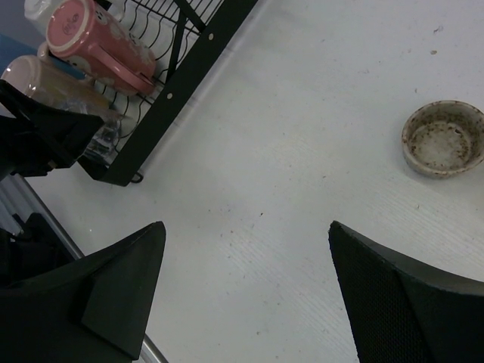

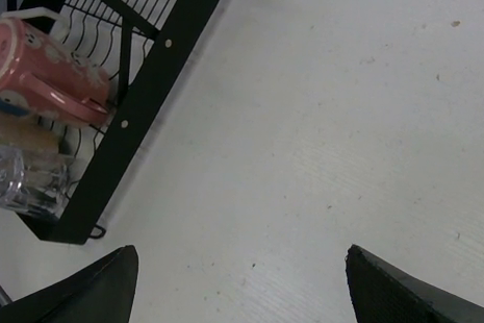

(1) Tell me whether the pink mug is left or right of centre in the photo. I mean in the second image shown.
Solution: left
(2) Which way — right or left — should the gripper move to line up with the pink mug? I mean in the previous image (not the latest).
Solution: left
